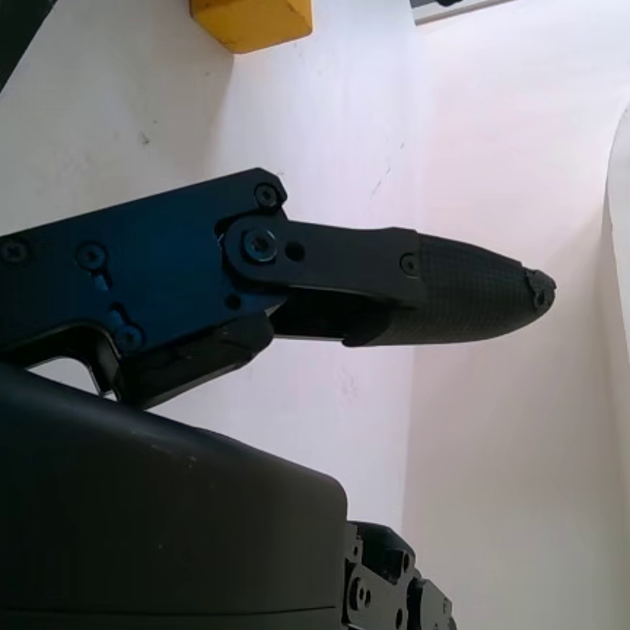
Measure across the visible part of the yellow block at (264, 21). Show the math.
Actual size ≈ 5.5 cm
Edges: (197, 21), (312, 21)
Size in the image = 312 - 197 = 115 px
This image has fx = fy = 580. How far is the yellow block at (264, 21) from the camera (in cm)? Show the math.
Depth = focal length · actual size / size in the image = 580 · 5.5 / 115 = 27.7 cm
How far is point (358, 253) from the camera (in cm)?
9.5
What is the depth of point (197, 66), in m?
0.271
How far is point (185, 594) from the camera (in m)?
0.067
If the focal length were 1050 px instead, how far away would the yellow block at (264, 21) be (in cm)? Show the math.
Depth = focal length · actual size / size in the image = 1050 · 5.5 / 115 = 50.2 cm
